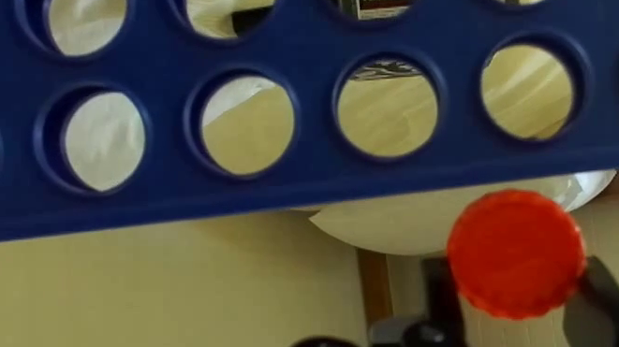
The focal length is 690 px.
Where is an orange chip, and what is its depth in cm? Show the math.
Position in the image: (514, 247)
Opposite edges: (453, 275), (579, 233)
Span in pixels = √((579 − 453)² + (275 − 233)²) = 133 px
True span ≈ 3.0 cm
Distance from the camera = focal length × true span / span in pixels = 690 × 3.0 / 133 = 15.6 cm
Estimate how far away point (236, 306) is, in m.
1.746
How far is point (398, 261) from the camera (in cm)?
212.2
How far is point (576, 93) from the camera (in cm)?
17.2
